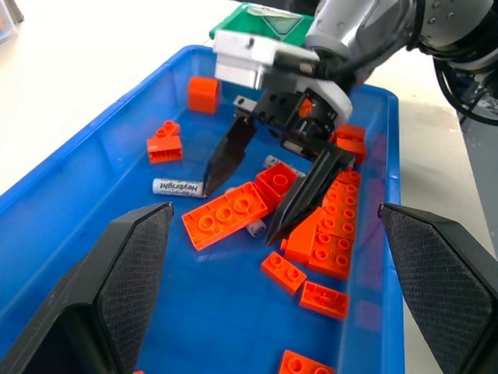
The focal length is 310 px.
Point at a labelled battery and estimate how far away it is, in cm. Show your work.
Pixel: (177, 187)
Edge pixels: (151, 185), (202, 190)
Size in pixels = √((202 - 151)² + (190 - 185)²) = 51 px
Real size ≈ 4.2 cm
Distance from the camera = focal length × real size / size in pixels = 310 × 4.2 / 51 = 25.5 cm
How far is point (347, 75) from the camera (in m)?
0.201
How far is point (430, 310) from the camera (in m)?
0.074
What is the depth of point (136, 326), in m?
0.071
